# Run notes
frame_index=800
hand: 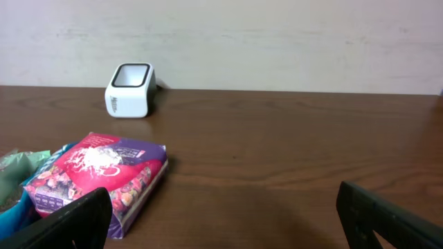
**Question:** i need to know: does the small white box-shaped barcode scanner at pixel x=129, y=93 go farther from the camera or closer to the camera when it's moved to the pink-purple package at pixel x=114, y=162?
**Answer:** Closer.

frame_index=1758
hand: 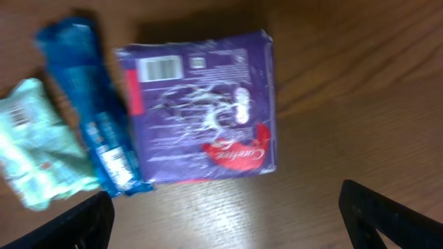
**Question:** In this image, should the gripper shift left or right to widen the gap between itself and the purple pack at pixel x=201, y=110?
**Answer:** Right.

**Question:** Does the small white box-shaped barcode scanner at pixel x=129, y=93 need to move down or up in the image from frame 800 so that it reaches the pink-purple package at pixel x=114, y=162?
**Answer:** Down.

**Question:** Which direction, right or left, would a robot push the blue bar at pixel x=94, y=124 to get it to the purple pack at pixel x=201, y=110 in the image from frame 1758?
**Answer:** Right.

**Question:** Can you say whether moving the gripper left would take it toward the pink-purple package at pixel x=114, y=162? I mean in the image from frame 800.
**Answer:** Yep.

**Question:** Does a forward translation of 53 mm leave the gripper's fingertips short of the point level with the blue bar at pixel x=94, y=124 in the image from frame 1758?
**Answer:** Yep.

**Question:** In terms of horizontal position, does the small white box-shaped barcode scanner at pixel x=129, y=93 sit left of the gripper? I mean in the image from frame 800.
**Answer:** Yep.

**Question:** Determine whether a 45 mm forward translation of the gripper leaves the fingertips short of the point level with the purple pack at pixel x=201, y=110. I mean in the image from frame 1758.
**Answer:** Yep.

